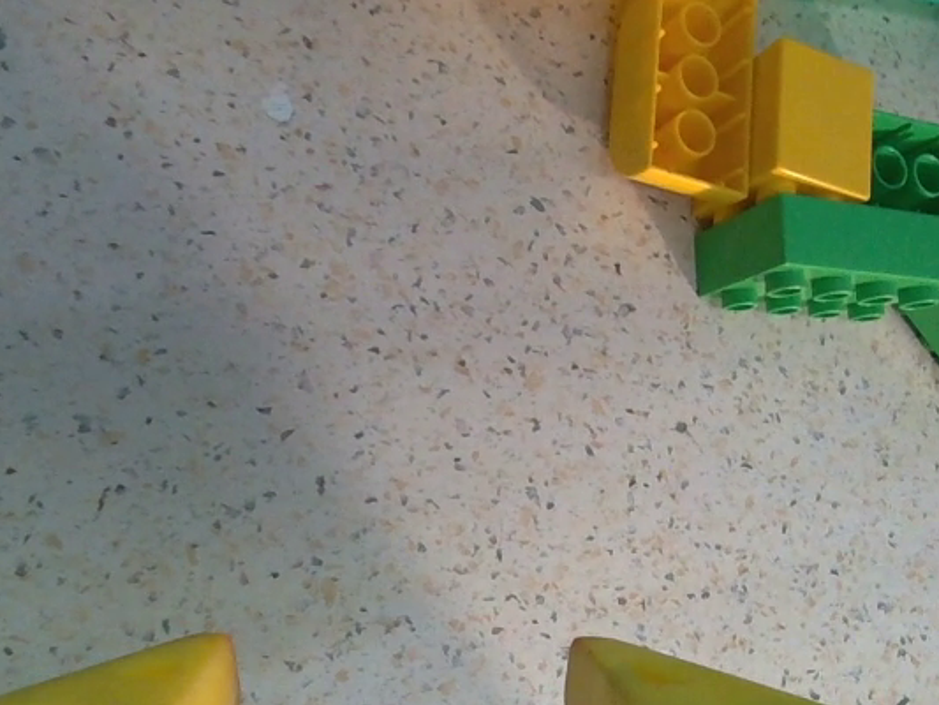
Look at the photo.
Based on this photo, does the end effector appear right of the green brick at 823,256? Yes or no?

No

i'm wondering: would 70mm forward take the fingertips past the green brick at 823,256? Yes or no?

No

